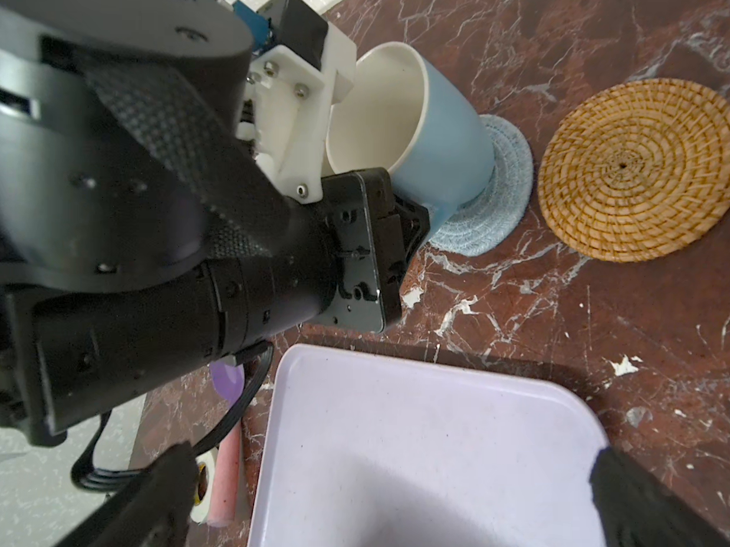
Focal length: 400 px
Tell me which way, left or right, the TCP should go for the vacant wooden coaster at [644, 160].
right
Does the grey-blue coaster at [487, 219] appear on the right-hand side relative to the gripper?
yep
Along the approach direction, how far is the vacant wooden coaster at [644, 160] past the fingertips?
roughly 161 mm
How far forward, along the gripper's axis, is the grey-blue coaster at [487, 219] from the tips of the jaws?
roughly 205 mm
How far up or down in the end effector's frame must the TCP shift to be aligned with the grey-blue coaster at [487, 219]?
35 mm down
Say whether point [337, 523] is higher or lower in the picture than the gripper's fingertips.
lower
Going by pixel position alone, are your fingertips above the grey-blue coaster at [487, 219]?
nope
